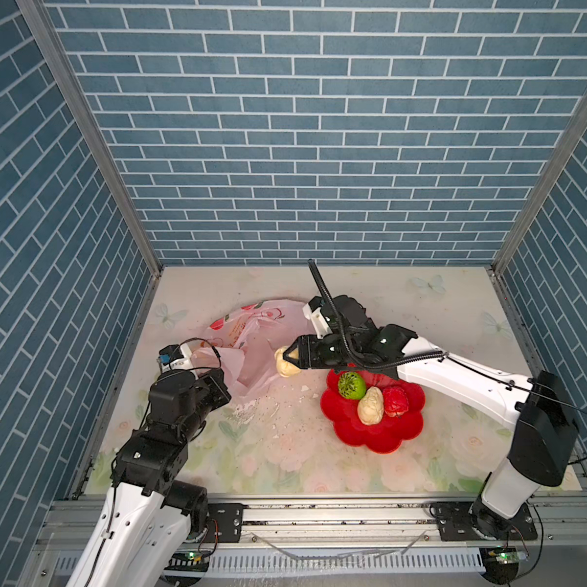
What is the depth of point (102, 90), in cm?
83.7
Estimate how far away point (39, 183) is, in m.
0.74
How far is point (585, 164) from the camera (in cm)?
88.7
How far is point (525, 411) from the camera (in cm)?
45.1
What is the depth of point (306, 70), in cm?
80.0
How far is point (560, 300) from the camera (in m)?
0.98
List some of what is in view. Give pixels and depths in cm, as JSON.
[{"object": "white cable duct", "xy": [444, 557], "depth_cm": 71.8}]
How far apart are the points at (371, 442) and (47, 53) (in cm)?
109.0
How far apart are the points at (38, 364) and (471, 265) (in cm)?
126.9
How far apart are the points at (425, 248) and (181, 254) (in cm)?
83.3
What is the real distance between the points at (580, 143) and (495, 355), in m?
0.59
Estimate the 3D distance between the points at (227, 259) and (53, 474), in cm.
74.9
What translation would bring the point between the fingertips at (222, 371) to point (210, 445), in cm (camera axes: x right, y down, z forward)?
-5.4, 19.5, 9.2
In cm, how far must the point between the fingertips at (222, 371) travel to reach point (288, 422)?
23.6
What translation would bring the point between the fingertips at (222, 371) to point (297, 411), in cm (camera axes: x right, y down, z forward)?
15.1, 13.1, 14.9
